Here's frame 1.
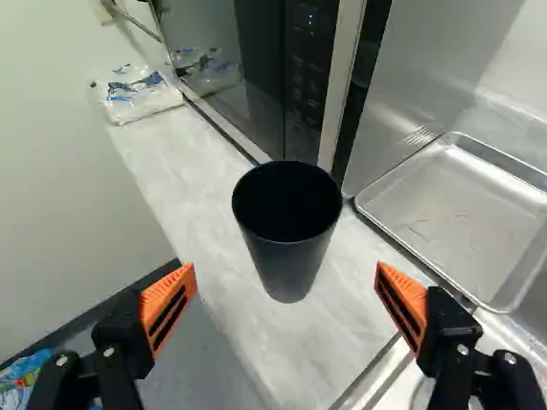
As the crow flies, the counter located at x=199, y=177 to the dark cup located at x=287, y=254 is fourteen inches.
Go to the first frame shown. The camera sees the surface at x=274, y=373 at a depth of ten inches.
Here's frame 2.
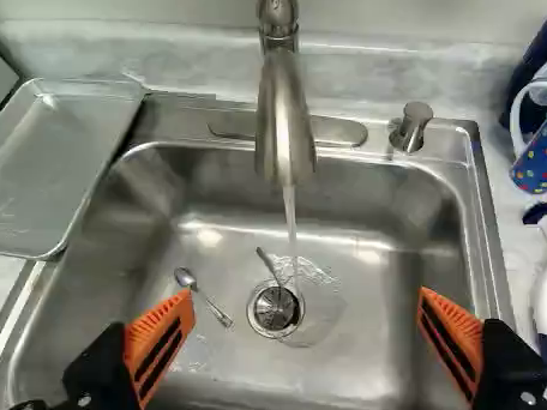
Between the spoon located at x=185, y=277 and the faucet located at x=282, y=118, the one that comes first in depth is the faucet.
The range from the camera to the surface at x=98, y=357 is five inches.
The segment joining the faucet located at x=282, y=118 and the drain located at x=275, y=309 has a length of seventeen inches.
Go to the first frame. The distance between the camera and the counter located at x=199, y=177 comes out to nineteen inches.
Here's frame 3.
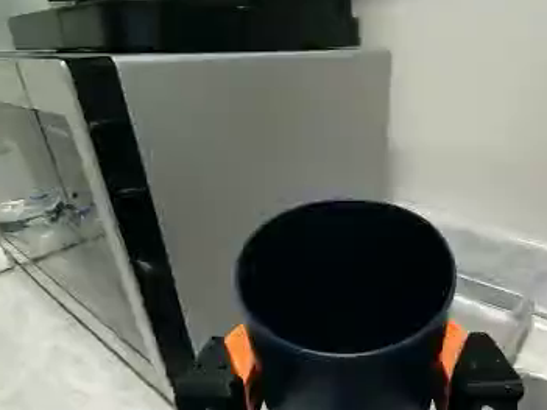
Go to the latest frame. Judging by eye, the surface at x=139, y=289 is twelve inches from the camera.
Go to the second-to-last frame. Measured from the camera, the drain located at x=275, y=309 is twenty-two inches away.
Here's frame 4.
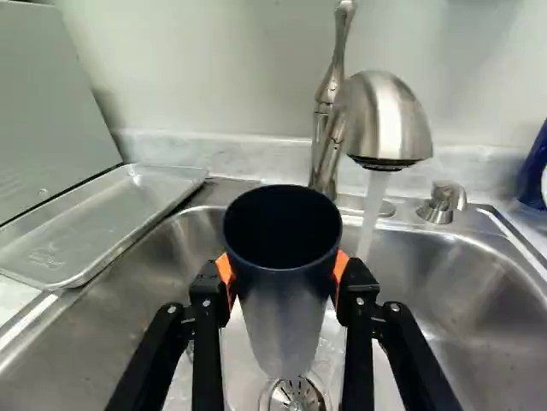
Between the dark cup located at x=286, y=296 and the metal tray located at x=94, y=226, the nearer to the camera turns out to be the dark cup.
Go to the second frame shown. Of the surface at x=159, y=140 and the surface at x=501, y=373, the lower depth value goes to the surface at x=501, y=373.
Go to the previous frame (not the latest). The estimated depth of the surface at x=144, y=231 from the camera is twelve inches.
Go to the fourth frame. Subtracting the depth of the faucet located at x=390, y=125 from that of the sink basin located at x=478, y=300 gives seven inches.
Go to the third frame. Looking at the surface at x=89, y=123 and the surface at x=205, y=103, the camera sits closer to the surface at x=89, y=123.
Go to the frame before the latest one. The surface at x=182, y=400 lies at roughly five inches from the camera.
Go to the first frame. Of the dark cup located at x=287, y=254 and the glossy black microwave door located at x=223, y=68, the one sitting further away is the glossy black microwave door.
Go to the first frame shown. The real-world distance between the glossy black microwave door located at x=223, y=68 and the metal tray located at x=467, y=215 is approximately eighteen inches.
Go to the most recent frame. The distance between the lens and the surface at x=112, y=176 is eighteen inches.
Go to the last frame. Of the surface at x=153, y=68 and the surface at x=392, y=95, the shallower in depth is the surface at x=392, y=95.
